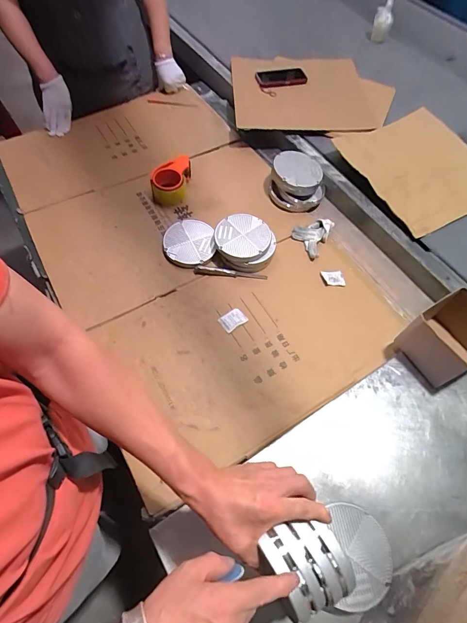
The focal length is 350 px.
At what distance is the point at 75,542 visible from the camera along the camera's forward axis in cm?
43.0

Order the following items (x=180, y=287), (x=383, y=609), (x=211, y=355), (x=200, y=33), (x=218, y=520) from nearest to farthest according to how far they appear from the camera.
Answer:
1. (x=218, y=520)
2. (x=383, y=609)
3. (x=211, y=355)
4. (x=180, y=287)
5. (x=200, y=33)

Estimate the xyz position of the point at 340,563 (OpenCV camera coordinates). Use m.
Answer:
(0.121, 0.286, 0.393)

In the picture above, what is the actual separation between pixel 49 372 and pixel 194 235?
1.831ft

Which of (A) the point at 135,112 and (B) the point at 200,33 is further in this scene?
(B) the point at 200,33

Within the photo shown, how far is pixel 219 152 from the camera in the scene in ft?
3.208

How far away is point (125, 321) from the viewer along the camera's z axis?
76.3 centimetres

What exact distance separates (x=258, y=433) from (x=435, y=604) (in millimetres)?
335

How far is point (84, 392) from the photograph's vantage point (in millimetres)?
376

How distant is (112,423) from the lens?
0.383 metres

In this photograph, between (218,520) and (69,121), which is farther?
(69,121)

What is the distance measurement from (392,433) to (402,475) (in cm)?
7.3

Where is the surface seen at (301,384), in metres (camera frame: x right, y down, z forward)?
(0.140, 0.149, 0.712)

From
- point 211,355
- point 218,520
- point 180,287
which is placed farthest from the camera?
point 180,287

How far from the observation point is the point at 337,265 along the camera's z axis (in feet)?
2.861

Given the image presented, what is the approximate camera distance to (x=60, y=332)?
359 millimetres

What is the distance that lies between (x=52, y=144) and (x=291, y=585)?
1.171m

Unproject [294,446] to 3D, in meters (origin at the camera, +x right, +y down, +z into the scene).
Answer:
(0.113, 0.250, 0.640)

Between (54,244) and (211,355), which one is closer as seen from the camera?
(211,355)

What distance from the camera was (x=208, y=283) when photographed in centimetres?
81.5

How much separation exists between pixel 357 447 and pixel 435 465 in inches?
5.53

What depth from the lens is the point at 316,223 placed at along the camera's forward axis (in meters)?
0.903

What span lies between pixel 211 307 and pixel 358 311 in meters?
0.340
